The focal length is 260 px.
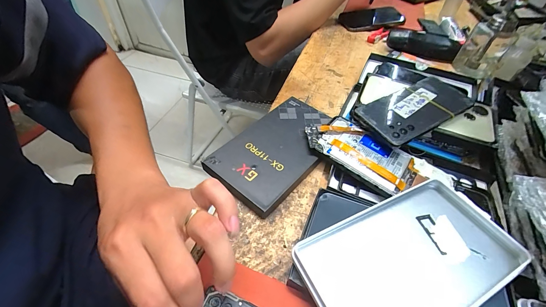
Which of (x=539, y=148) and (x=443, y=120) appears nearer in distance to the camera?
(x=539, y=148)

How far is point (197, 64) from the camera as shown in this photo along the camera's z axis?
77.2 centimetres

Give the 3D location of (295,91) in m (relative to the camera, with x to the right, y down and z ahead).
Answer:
(0.036, -0.099, 0.415)

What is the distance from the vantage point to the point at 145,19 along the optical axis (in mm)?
1481

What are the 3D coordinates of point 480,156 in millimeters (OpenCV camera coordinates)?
(254, 4, 318)

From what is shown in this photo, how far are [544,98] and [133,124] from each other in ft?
1.31

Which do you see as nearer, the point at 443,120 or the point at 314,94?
the point at 443,120

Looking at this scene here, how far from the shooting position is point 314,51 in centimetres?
49.8

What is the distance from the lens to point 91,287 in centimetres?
31.4

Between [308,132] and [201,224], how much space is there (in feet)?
0.61

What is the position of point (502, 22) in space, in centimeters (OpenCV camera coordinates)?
(34.8, -19.8, 39.3)

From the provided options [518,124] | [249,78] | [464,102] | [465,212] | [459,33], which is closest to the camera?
[465,212]

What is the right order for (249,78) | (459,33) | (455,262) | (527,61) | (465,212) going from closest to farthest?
(455,262)
(465,212)
(527,61)
(459,33)
(249,78)

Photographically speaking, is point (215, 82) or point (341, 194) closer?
point (341, 194)

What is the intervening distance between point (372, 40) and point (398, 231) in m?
0.43

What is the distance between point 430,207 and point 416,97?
0.511ft

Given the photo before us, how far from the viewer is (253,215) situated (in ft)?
0.89

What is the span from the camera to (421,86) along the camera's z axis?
35.6cm

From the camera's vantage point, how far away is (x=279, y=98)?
398 mm

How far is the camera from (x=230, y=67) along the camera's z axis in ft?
2.31

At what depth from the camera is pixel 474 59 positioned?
44.8cm

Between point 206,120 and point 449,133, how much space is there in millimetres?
1100

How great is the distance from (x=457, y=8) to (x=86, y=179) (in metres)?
0.85
